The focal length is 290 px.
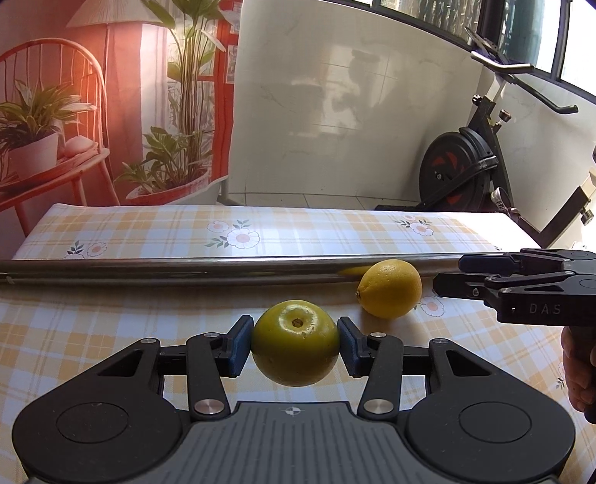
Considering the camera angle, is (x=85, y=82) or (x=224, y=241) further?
(x=85, y=82)

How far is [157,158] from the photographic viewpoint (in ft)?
2.614

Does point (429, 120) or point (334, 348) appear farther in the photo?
point (429, 120)

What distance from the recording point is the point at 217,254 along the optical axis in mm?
305

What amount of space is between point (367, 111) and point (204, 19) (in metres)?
0.888

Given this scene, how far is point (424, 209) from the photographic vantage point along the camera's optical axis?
1.391 meters

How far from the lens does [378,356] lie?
88 millimetres

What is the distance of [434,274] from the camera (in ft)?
1.030

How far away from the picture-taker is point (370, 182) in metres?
1.540

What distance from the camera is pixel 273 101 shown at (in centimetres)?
116.9

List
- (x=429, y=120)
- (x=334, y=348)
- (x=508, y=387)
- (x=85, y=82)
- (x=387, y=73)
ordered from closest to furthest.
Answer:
(x=508, y=387), (x=334, y=348), (x=85, y=82), (x=387, y=73), (x=429, y=120)

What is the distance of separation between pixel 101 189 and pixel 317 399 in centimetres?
77.6

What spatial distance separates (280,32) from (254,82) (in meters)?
0.255

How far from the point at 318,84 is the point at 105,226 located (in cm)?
114.9

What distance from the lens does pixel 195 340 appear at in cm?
9.5

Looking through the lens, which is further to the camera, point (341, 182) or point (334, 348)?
point (341, 182)

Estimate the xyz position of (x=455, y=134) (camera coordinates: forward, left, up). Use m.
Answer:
(1.137, -0.733, 0.509)

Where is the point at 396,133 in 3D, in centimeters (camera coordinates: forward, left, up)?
(138.5, -51.4, 57.1)

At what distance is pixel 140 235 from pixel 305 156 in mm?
1161

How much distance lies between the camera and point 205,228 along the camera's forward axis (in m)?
0.341

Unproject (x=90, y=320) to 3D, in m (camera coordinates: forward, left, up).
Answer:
(0.202, 0.185, -0.067)

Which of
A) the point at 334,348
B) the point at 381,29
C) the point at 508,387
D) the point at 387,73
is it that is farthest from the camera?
the point at 387,73

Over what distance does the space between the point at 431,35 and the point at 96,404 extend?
5.366 ft
